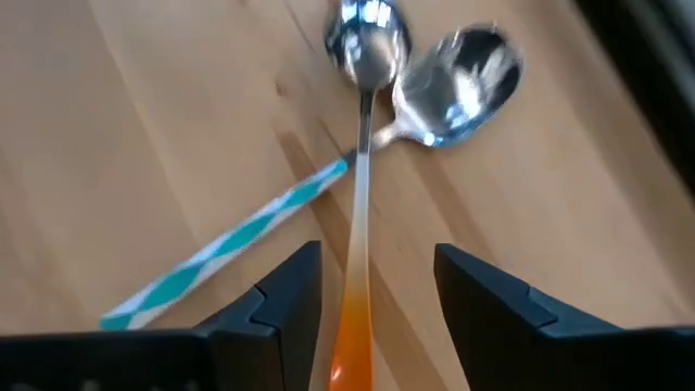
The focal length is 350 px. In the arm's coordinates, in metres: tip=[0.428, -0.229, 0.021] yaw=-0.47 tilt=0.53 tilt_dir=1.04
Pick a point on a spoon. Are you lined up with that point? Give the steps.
Spoon: at (454, 86)
Going straight down, the gripper lands at: (379, 256)
Offset right in the image ≈ 0.027 m
Offset up in the image ≈ 0.063 m
Image right, in the arm's axes = (cos(yaw), sin(yaw)) = (cos(-0.47), sin(-0.47)) = (0.892, -0.453)
Image up, in the arm's axes = (-sin(yaw), cos(yaw)) = (0.453, 0.892)
Move = offset right × image right + offset up × image up = 0.027 × (0.892, -0.453) + 0.063 × (0.453, 0.892) = (0.053, 0.044) m
New position = tip + move = (0.428, -0.229) + (0.053, 0.044) = (0.481, -0.185) m
Length of the move = √(0.053² + 0.044²) = 0.069 m
Lined up (within 0.02 m)? 0.069 ≥ 0.02, so no
